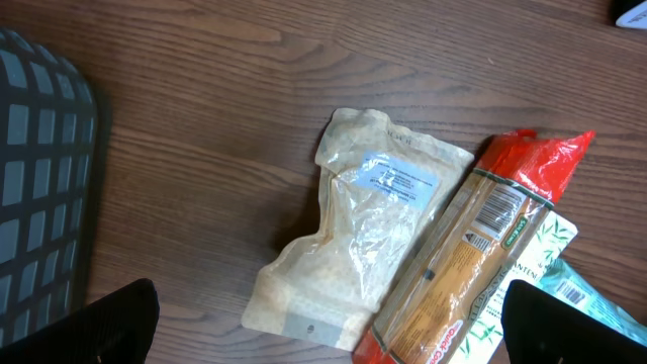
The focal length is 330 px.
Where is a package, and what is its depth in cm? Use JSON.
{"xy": [391, 170], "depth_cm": 28.3}
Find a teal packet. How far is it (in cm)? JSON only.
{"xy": [562, 283], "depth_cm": 32.3}
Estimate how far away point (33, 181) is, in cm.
20.7
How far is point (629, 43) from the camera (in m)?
0.315
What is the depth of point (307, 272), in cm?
28.0
